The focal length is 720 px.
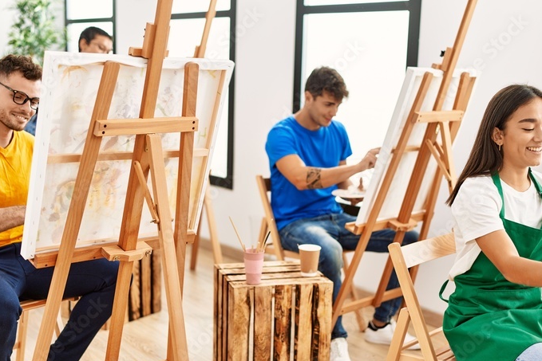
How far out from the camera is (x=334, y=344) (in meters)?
3.03

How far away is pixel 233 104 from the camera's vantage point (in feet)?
15.3

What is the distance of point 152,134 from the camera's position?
6.34ft

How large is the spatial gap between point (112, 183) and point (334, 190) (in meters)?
1.59

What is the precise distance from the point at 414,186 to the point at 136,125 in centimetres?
139

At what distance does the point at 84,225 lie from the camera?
2.03 m

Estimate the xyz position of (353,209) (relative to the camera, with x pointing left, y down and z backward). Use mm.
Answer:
(-397, 143, -3475)

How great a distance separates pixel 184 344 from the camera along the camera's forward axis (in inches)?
78.3

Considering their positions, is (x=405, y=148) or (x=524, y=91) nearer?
(x=524, y=91)

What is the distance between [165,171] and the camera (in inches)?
83.2

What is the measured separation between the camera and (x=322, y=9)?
13.1ft

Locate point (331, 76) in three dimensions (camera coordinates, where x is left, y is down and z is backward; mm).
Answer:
(-268, -457, -3206)

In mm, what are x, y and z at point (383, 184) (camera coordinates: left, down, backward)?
(-426, 16, -2732)

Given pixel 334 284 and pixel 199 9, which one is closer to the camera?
pixel 334 284

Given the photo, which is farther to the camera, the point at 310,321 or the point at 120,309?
the point at 310,321

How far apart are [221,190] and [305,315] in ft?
7.43

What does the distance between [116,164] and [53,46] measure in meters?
4.58

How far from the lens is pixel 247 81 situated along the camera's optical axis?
451cm

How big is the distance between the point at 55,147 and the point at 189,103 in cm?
39

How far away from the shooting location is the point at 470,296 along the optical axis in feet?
6.78

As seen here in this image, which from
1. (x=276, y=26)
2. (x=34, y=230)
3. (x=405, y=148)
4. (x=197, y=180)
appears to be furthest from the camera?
(x=276, y=26)

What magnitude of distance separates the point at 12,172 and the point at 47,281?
15.6 inches

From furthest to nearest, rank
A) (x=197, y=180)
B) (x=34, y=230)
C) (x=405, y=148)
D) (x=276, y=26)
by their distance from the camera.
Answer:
(x=276, y=26) > (x=405, y=148) > (x=197, y=180) > (x=34, y=230)
